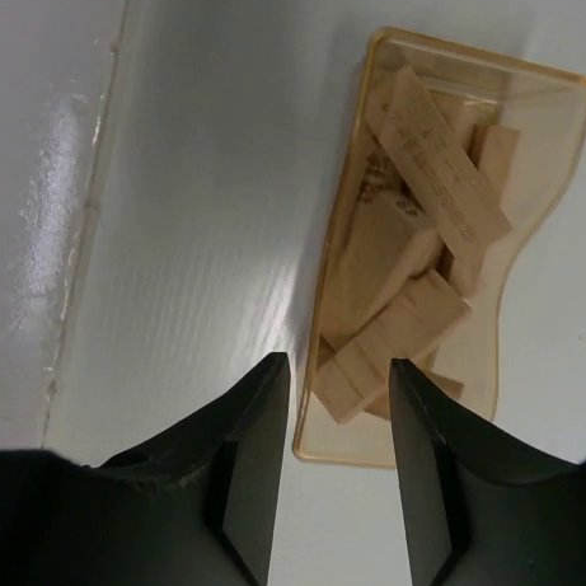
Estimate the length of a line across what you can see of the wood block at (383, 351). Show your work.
Real size: about 7.6 cm
Edge pixels: (326, 407), (450, 287)
Size in the image = sqrt((450 - 326)^2 + (407 - 287)^2) = 173 px
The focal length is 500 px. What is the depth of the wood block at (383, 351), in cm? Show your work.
Depth = focal length * real size / size in the image = 500 * 7.6 / 173 = 22.0 cm
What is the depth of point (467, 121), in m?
0.219
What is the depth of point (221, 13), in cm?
19.9
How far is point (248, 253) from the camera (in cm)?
23.3
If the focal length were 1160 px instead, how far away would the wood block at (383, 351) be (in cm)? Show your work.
Depth = focal length * real size / size in the image = 1160 * 7.6 / 173 = 51.0 cm
